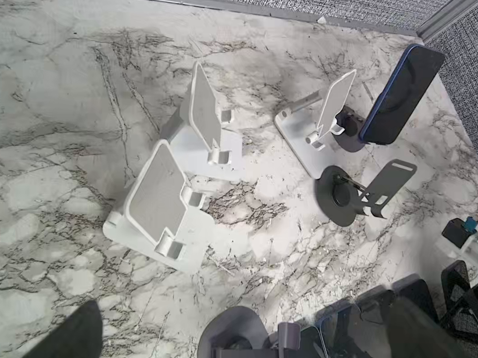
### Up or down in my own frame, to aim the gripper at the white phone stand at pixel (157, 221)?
down

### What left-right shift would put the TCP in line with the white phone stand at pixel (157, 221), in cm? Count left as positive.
7

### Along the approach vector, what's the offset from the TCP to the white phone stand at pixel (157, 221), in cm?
14

